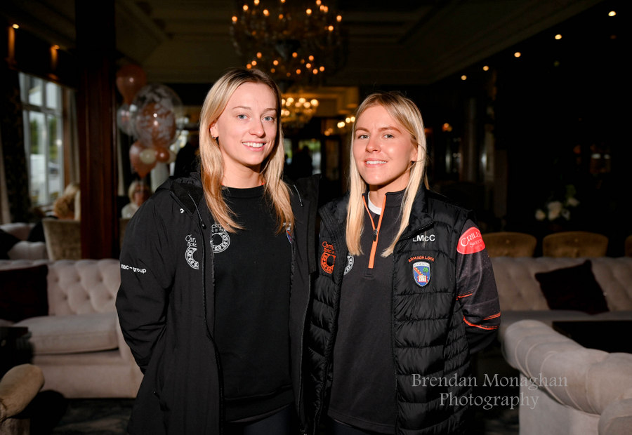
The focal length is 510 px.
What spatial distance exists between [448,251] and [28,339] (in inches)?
116

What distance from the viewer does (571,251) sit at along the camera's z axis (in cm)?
457

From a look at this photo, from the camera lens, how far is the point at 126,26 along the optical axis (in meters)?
8.58

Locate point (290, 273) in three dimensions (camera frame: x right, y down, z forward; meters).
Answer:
(-0.08, 0.18, 1.57)

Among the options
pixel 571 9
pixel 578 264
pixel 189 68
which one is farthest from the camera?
pixel 189 68

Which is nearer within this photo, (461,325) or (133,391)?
(461,325)

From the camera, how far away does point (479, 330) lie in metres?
1.64

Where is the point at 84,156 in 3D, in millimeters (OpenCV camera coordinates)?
(-2111, -561, 4609)

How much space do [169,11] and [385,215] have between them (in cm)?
813

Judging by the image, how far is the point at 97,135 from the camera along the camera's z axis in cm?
458

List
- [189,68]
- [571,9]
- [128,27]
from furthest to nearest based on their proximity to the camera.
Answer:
[189,68] > [128,27] > [571,9]

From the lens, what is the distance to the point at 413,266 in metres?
1.54

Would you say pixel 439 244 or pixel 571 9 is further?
pixel 571 9

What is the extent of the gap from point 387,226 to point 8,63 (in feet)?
22.3

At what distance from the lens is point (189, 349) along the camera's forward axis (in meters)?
1.43

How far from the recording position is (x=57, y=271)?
382 centimetres

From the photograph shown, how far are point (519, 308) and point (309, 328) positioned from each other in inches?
108

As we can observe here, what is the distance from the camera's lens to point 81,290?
3832mm

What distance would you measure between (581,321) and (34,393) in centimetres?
283

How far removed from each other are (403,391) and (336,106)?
577 inches

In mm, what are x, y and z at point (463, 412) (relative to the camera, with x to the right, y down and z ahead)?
(468, 617, 1601)

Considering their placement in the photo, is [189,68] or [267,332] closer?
[267,332]

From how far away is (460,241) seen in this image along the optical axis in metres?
1.56
